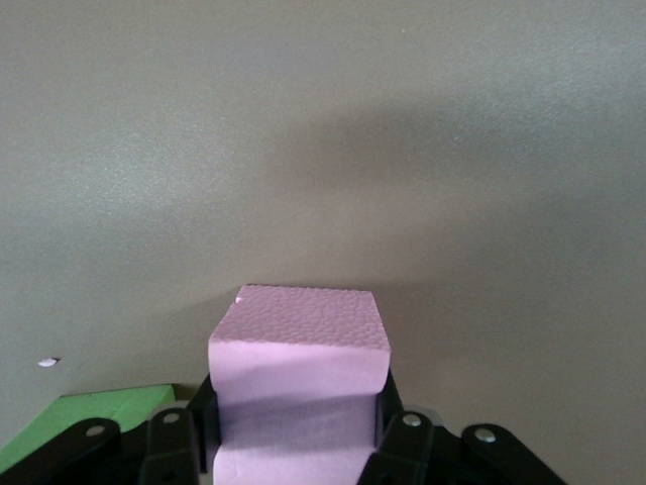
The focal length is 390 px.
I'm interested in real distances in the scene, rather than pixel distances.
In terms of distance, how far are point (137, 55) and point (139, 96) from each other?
0.02 m

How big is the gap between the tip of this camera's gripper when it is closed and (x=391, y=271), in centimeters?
6.6

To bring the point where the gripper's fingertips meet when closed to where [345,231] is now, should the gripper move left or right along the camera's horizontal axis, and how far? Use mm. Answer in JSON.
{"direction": "right", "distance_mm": 19}

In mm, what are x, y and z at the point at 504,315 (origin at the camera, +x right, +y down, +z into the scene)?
(83, 32, 182)

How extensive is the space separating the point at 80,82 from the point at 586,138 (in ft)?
0.70

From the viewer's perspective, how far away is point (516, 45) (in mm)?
157

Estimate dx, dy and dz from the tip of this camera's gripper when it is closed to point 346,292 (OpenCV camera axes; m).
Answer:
(0.020, -0.042, 0.012)

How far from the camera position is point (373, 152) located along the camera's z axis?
0.17 meters

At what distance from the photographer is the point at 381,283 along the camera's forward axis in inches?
7.03

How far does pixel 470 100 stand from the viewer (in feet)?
0.53

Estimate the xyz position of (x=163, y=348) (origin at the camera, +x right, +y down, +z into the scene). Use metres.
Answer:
(-0.077, 0.048, 0.185)

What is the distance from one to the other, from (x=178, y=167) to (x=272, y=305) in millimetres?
72

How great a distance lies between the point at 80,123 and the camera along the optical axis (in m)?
0.16

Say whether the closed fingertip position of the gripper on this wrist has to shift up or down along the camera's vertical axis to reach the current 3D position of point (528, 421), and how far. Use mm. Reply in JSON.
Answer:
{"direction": "down", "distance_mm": 26}

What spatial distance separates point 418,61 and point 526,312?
123 mm

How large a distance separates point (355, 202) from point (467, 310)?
0.240 ft

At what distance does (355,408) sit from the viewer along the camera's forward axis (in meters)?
0.13

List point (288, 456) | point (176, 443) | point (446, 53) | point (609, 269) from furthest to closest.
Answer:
1. point (609, 269)
2. point (446, 53)
3. point (288, 456)
4. point (176, 443)

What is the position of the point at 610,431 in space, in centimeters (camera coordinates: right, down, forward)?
(14.4, 9.3, 19.6)

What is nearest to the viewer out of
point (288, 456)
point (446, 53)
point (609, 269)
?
point (288, 456)

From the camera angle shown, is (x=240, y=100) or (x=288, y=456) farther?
(x=240, y=100)

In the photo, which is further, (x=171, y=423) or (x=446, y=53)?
(x=446, y=53)

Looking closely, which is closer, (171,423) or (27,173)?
(171,423)

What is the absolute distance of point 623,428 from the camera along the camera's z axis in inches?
7.71

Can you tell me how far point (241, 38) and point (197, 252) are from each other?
91 millimetres

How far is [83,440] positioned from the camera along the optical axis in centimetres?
10.1

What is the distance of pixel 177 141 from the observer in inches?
6.47
